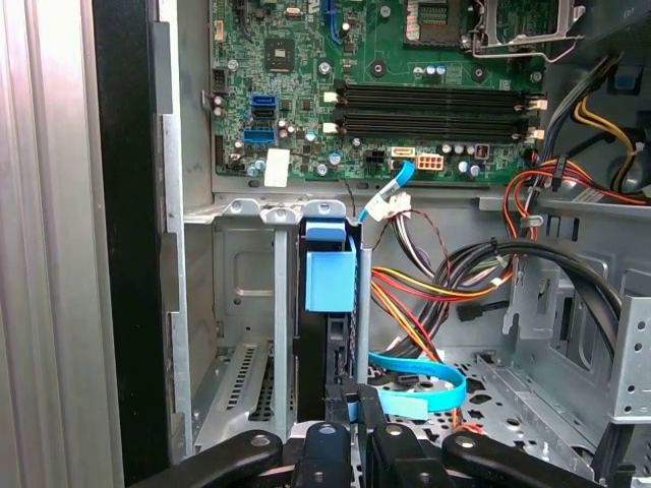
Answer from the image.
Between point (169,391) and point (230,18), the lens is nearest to point (169,391).
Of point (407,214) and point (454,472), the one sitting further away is point (407,214).
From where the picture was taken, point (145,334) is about 15.4 centimetres away.
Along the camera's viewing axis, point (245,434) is 10.4 centimetres out.
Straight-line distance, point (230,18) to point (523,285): 27.7 centimetres.
